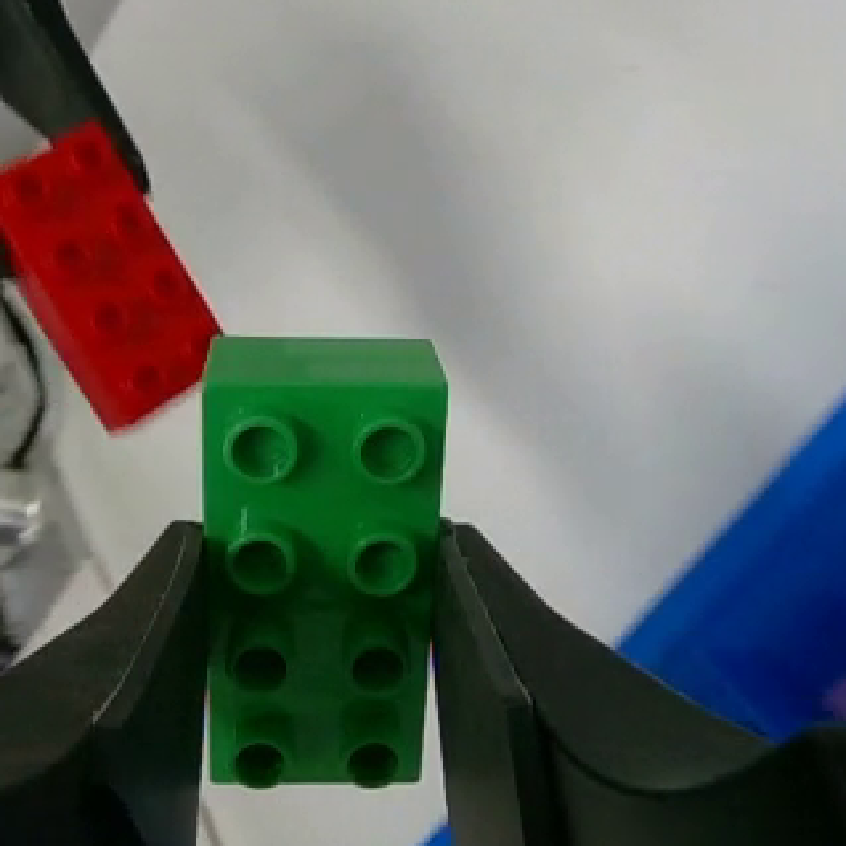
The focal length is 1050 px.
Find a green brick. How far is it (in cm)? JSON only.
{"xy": [319, 433], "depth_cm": 13.2}
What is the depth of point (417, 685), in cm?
14.3
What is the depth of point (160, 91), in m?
0.714
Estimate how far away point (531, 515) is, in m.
0.439
